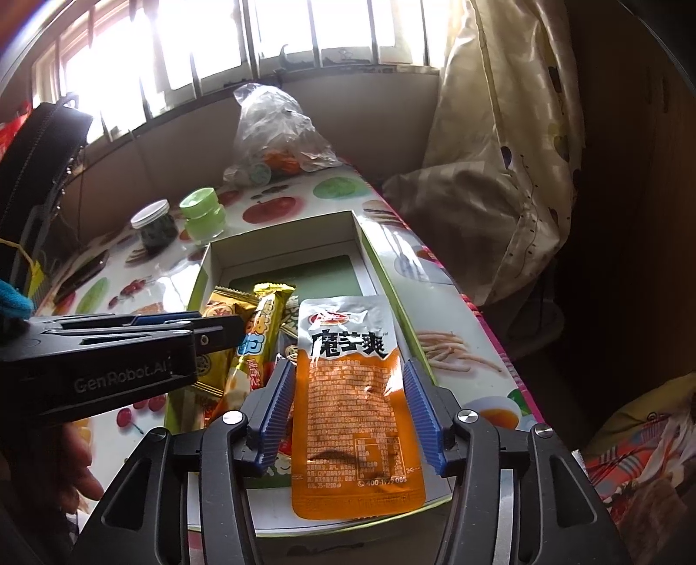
<question>Could you estimate how far the spot at 394,389 is from the camera?</question>
<answer>11.6 centimeters.</answer>
<question>How far does the spot at 412,310 lie from the point of view of this shot?</question>
<answer>19.7 centimeters.</answer>
<question>From the camera's point of view, is the spot at 282,133 or the spot at 153,160 farther away?</question>
<answer>The spot at 153,160.</answer>
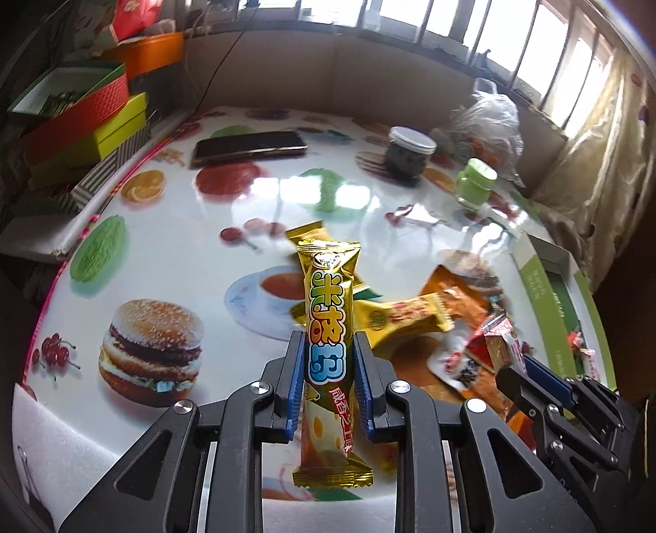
<question>Could you estimate how far the spot at 275,125 is from the camera?</question>
<answer>39.1 centimeters.</answer>
<question>How far does the spot at 158,331 lie from the point of view of this shot?</question>
<answer>15.5 centimeters.</answer>
<question>From the camera's point of view, is the spot at 208,215 or the spot at 444,175 farther away?</question>
<answer>The spot at 444,175.</answer>
